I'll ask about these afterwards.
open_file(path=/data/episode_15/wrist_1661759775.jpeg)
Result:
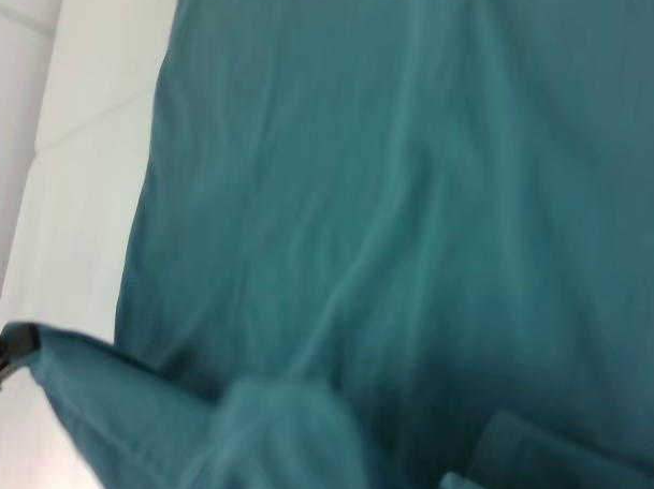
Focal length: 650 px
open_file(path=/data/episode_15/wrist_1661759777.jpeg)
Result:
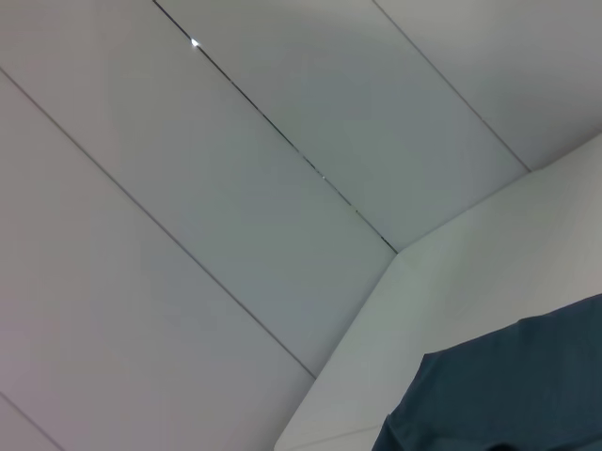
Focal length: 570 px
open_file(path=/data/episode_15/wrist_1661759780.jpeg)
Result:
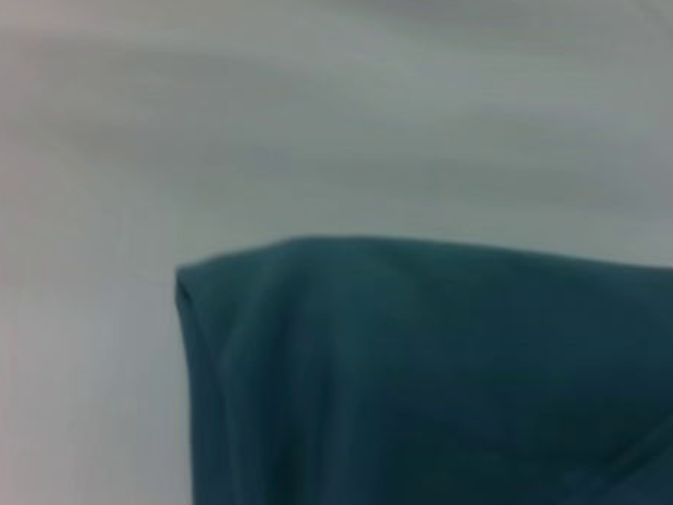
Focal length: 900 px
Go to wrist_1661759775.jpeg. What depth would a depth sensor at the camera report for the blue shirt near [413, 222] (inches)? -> 13.4
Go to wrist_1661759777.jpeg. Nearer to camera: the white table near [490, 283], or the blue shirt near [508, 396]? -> blue shirt
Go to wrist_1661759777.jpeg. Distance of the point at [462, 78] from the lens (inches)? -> 44.0
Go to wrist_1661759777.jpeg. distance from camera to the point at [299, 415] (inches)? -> 43.2
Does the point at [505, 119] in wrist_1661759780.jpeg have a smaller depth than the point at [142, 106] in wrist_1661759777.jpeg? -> Yes.
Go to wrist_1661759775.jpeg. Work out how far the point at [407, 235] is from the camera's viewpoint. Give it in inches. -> 13.4
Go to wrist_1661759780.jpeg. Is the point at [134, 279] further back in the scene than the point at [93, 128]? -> No.
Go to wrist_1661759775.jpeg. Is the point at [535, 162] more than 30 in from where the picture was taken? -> No.
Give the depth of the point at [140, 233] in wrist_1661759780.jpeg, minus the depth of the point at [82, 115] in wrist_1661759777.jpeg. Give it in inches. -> -31.9
